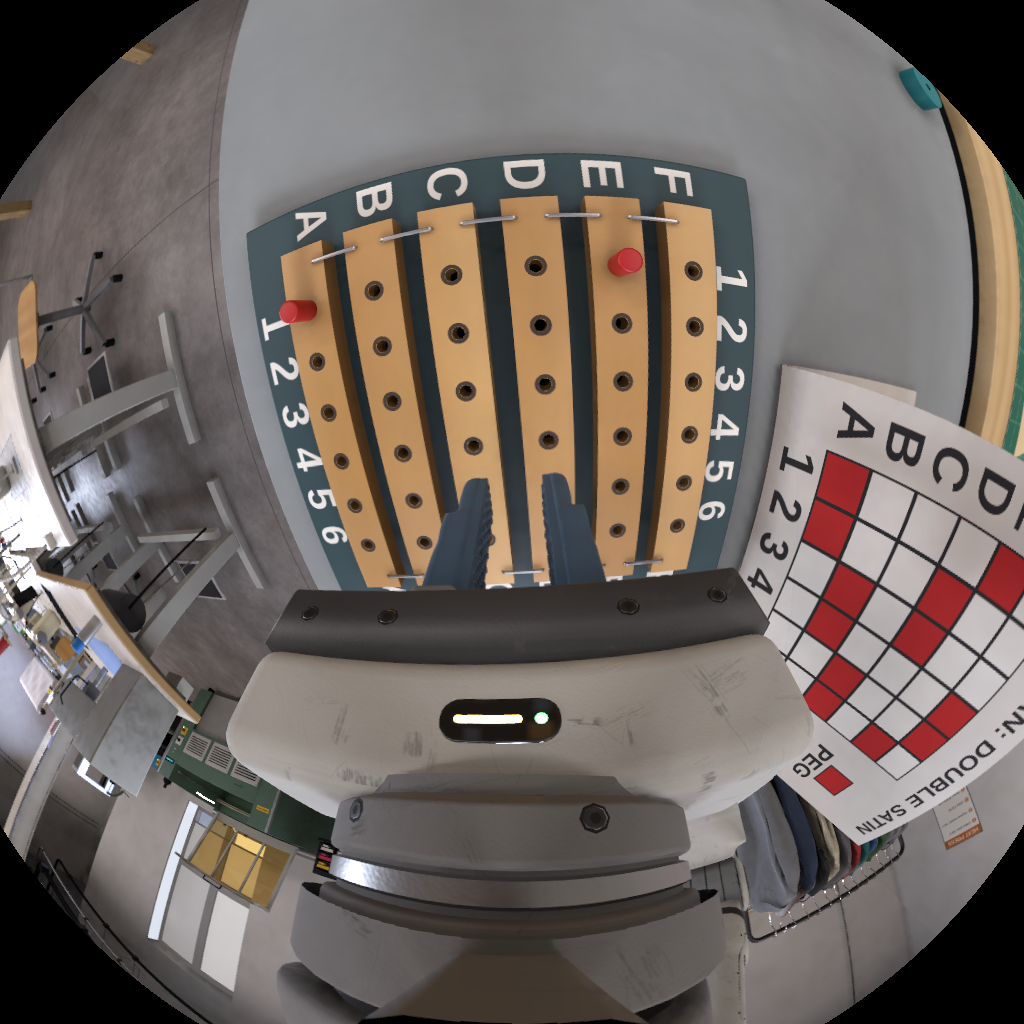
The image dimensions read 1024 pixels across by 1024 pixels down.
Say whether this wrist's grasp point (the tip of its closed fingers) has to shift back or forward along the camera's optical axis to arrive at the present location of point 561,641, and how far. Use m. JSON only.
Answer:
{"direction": "back", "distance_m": 0.100}

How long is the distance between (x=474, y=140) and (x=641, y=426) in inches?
7.51

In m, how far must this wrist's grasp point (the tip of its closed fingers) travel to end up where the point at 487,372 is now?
0.06

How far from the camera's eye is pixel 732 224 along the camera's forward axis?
0.13 metres

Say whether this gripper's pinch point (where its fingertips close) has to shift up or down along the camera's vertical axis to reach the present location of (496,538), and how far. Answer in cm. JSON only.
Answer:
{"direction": "down", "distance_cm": 2.4}

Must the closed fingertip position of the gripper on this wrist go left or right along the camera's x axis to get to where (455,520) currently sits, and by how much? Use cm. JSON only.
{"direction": "left", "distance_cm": 2.2}

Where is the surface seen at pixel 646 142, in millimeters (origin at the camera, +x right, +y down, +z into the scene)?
(76, -208, 116)

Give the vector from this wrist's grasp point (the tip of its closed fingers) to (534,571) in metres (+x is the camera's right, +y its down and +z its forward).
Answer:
(0.012, 0.046, 0.065)

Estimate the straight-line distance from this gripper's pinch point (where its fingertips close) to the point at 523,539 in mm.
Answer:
77

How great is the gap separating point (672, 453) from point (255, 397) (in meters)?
0.27

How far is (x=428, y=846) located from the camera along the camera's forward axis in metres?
0.03

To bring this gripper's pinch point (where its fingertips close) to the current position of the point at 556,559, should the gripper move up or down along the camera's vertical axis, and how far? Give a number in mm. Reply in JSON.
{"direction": "down", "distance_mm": 22}

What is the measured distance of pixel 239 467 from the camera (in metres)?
1.16

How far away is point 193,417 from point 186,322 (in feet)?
1.29

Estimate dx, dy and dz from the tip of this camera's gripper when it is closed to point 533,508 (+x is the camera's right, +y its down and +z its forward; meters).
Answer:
(0.010, 0.006, 0.045)

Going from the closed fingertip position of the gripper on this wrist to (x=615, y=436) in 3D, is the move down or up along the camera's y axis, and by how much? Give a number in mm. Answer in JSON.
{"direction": "up", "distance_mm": 33}

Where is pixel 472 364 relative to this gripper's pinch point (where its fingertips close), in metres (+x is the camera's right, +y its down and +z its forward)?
(-0.022, -0.065, 0.004)

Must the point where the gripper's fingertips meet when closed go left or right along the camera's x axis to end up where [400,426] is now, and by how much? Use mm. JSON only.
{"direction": "left", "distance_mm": 62}

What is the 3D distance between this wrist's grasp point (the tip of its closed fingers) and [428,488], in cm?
6.4

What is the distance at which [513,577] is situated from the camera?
0.23 metres
